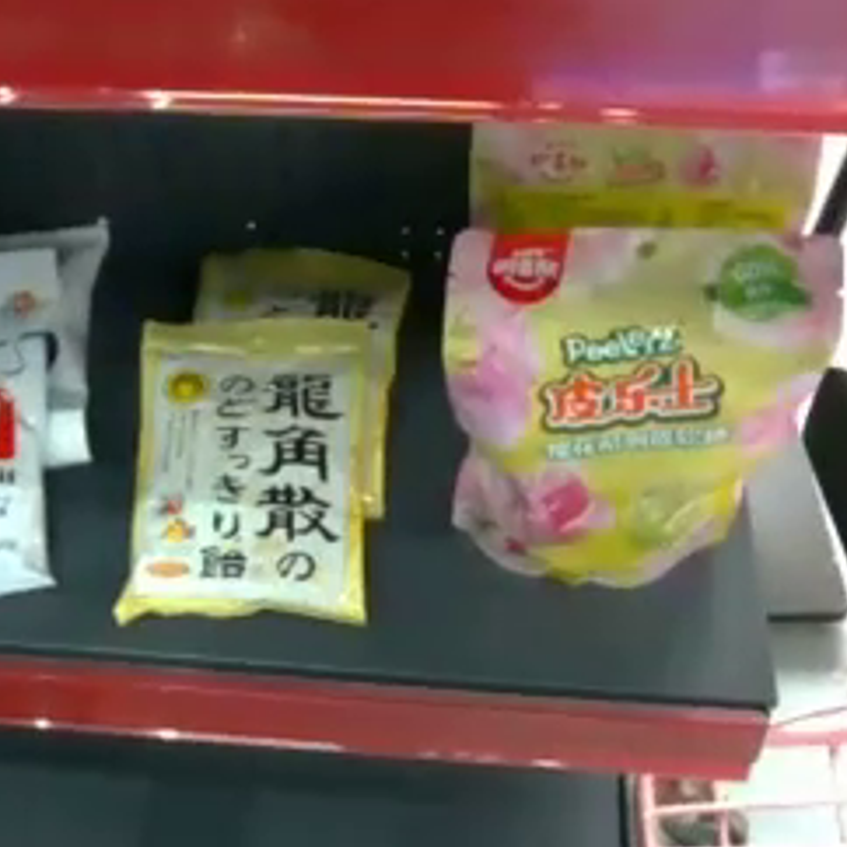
Q1. I'm curious how wide the yellow bag seen at (253,386) is.
A1. Around 12.0 cm, I'd say.

